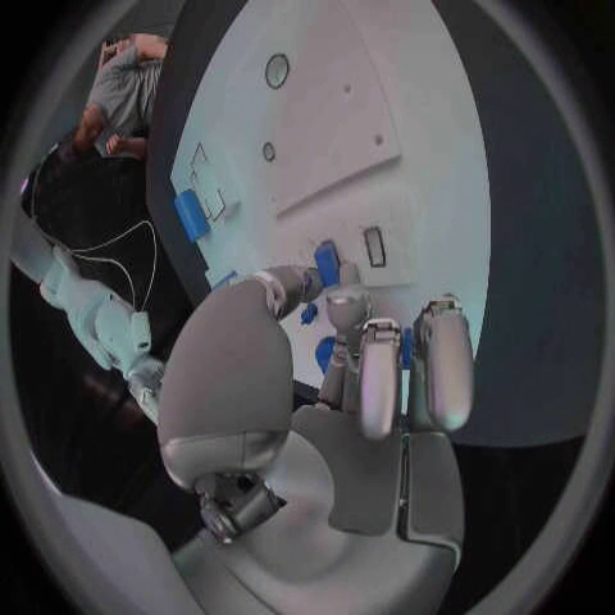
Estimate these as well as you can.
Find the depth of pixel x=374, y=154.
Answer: 8.4 cm
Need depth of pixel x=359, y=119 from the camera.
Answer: 7.7 cm
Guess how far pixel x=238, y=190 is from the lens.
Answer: 15.9 cm
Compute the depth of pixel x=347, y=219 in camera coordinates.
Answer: 11.7 cm
